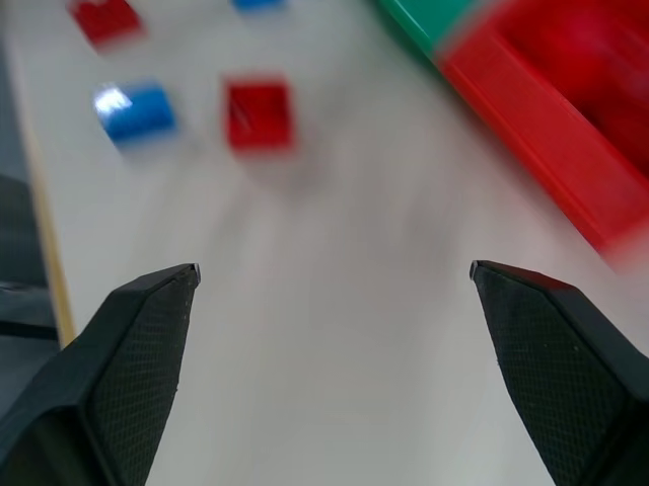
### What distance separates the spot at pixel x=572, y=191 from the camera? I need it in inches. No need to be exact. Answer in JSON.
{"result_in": 7}

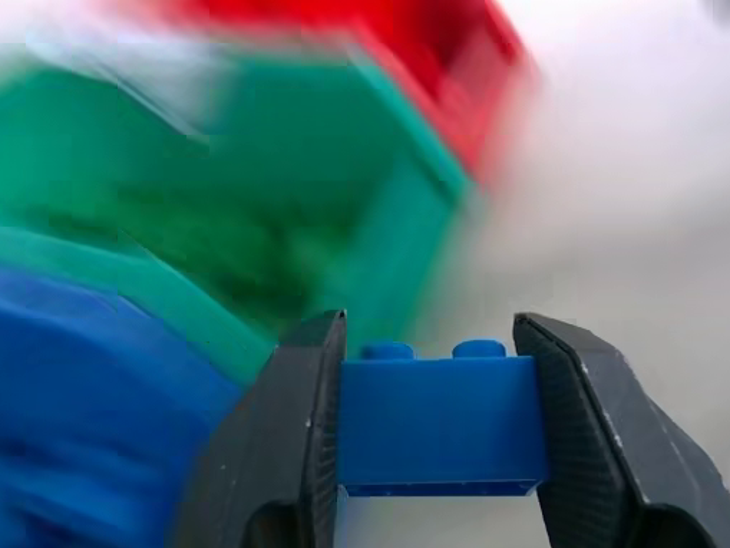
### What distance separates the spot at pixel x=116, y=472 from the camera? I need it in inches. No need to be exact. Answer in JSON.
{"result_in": 5}

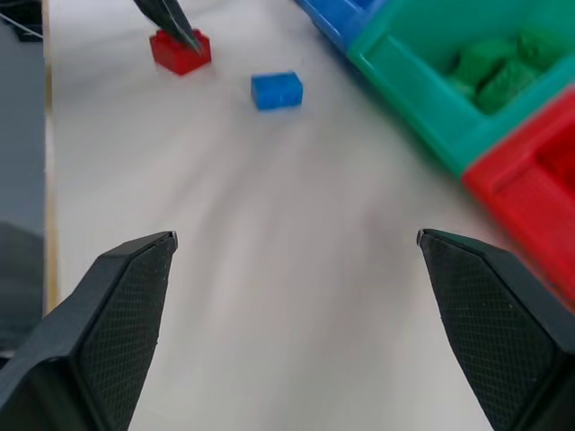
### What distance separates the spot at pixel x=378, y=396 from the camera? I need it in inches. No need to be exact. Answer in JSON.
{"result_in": 5}

